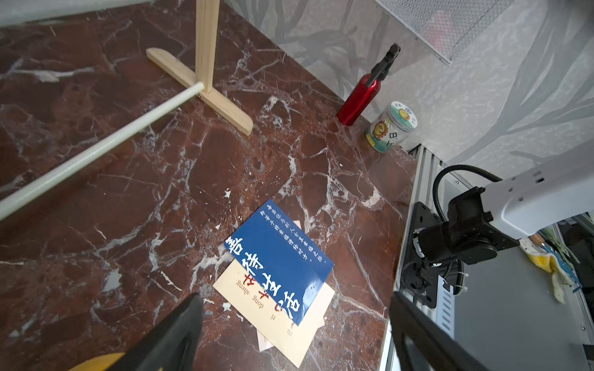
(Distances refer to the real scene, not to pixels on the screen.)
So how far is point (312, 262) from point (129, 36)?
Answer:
about 50 cm
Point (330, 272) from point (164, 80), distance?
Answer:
about 42 cm
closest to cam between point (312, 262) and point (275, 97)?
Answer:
point (312, 262)
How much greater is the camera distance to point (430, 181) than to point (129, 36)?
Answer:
about 17 cm
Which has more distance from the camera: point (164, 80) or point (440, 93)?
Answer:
point (440, 93)
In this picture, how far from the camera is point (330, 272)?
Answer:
about 33 cm
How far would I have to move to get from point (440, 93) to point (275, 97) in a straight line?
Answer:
about 41 cm
